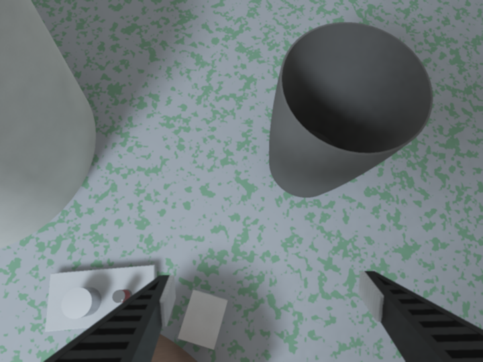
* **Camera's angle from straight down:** 18 degrees
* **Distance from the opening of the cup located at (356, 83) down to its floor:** 0.11 m
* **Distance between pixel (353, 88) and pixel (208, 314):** 0.19 m
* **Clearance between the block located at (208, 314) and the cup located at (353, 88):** 0.09 m
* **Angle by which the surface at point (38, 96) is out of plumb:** 5 degrees
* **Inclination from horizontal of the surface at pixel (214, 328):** 0 degrees
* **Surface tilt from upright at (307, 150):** 1 degree
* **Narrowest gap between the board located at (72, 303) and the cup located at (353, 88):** 0.11 m
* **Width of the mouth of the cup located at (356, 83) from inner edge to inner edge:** 0.08 m
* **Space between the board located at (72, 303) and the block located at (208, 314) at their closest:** 0.02 m
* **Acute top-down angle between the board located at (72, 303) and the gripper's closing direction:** 4 degrees
